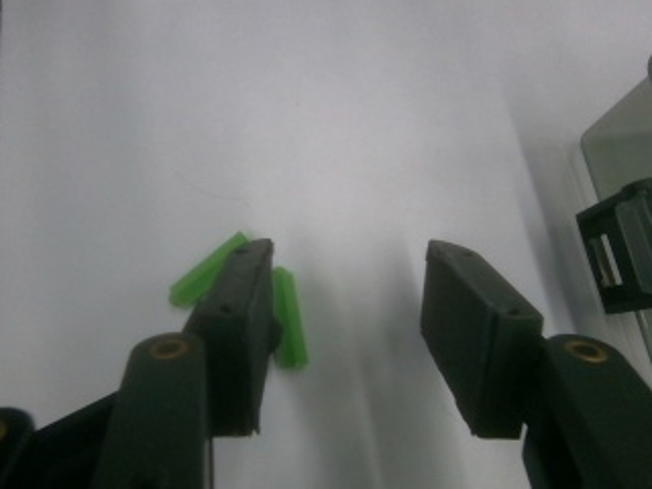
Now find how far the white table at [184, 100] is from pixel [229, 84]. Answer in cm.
1.4 cm

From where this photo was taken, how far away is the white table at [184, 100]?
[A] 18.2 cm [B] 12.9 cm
[B] 12.9 cm

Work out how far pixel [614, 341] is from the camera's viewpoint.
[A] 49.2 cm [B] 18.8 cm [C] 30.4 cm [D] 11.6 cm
[D] 11.6 cm

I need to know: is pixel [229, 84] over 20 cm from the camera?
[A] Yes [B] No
[B] No

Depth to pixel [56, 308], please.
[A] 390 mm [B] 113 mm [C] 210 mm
[B] 113 mm

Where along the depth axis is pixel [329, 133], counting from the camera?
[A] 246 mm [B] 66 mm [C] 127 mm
[C] 127 mm

